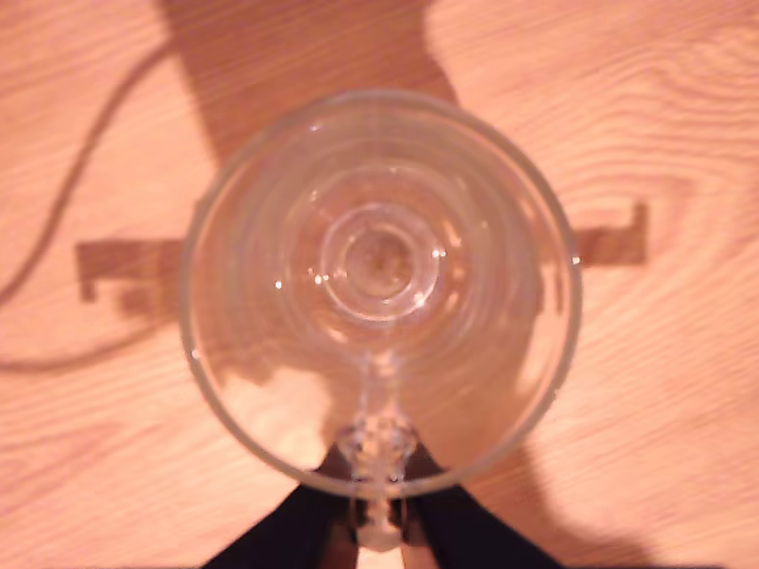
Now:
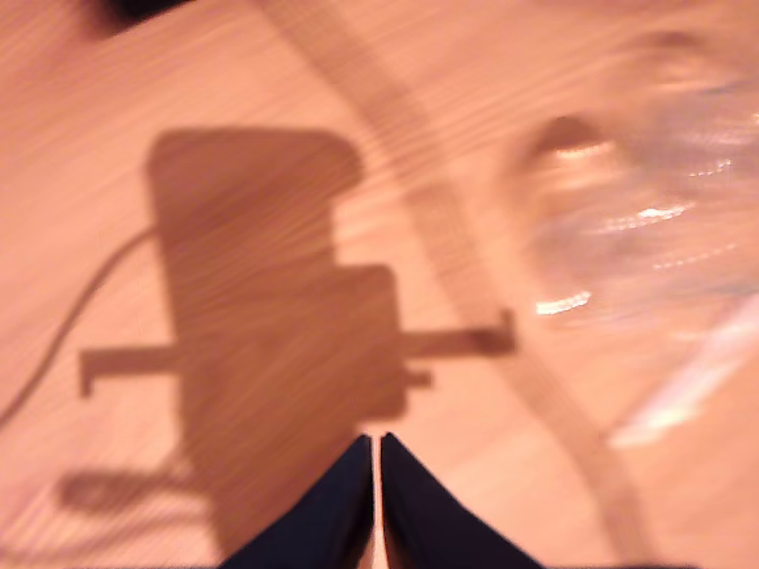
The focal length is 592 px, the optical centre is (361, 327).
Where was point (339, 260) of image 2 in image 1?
out of view
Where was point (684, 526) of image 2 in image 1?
out of view
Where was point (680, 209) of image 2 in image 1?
out of view
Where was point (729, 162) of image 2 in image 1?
out of view
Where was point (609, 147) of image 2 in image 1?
out of view
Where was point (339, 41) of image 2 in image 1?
out of view
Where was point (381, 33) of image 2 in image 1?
out of view
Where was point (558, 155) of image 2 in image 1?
out of view
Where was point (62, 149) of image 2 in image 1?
out of view
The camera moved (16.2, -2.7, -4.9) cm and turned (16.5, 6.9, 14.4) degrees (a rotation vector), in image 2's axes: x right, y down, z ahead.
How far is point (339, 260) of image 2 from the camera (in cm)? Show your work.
In image 1: out of view, so can't triangulate
Depth by eye ≈ 27.4 cm
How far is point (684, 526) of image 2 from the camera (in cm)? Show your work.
In image 1: out of view, so can't triangulate
Depth by eye ≈ 26.7 cm
